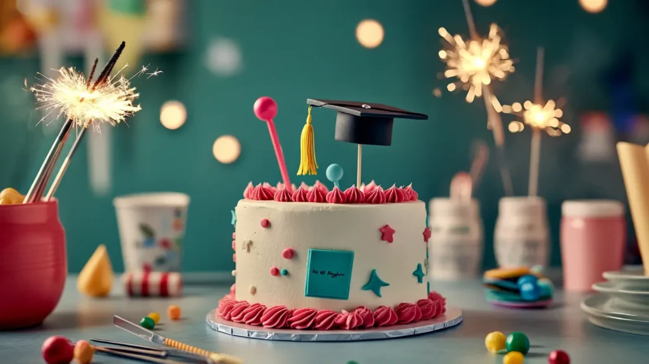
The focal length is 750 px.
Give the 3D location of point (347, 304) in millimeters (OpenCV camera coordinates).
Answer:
(59, 313, 1909)

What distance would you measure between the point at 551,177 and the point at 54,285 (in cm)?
214

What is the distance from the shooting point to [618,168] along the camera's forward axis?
10.7 ft

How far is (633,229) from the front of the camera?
10.8 feet

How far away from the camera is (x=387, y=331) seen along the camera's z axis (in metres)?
1.86

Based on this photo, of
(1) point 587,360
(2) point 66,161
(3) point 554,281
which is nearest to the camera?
(1) point 587,360

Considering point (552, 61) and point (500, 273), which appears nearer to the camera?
point (500, 273)

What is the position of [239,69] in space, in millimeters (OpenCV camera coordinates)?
(-369, -487, 3236)

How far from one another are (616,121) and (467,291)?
114 centimetres

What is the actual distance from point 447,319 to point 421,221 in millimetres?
276

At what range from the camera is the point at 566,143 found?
3273 millimetres

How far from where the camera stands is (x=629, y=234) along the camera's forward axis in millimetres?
3271

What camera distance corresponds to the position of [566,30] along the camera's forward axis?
3.26 meters

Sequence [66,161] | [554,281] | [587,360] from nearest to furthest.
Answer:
[587,360] < [66,161] < [554,281]

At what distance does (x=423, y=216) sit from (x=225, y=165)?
1357 millimetres

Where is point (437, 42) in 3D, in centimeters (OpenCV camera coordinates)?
(49, -61, 324)

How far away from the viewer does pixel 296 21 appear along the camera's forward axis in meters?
3.24

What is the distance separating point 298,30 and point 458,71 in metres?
0.71

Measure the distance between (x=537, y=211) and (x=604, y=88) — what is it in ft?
2.37

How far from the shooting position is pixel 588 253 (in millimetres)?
2656

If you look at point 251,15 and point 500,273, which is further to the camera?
point 251,15

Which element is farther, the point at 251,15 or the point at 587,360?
the point at 251,15

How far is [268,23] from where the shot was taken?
3.24 metres
